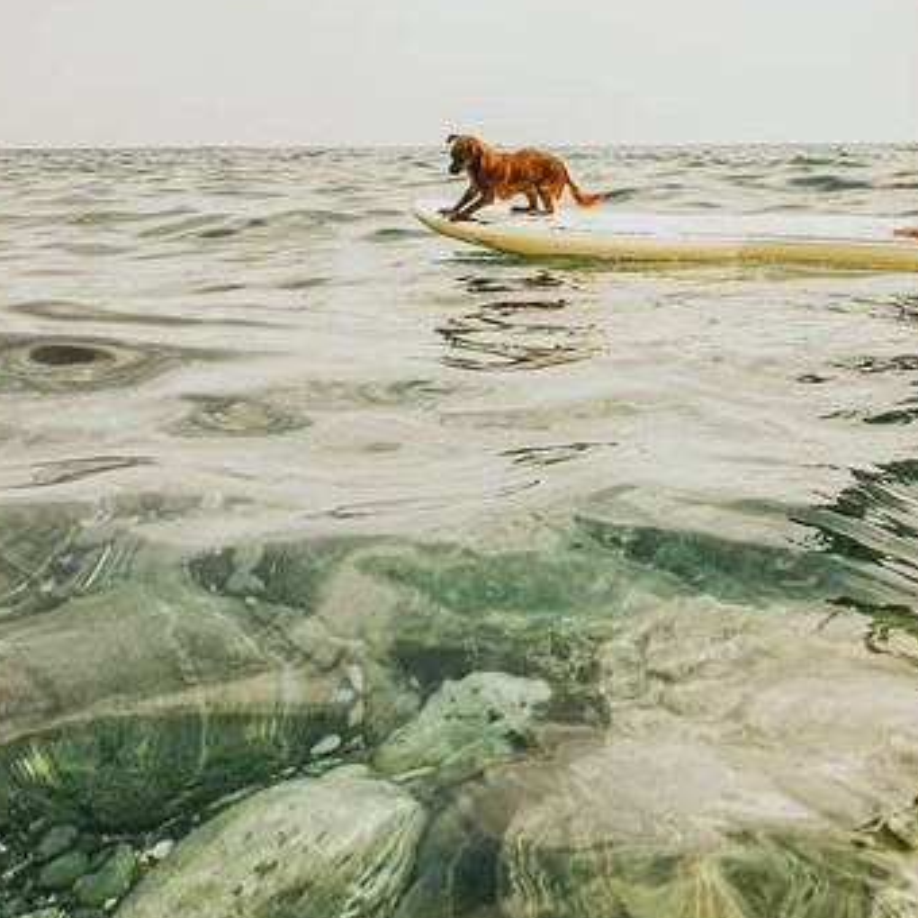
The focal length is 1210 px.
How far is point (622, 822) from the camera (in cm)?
96.0
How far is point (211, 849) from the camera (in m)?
0.961
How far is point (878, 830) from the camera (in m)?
0.953
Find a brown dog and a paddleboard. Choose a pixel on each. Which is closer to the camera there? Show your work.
Brown dog: at (508, 179), depth ≈ 335.6 cm
Paddleboard: at (868, 241), depth ≈ 280.8 cm
Comparison: 280.8 < 335.6
Closer to the camera: paddleboard
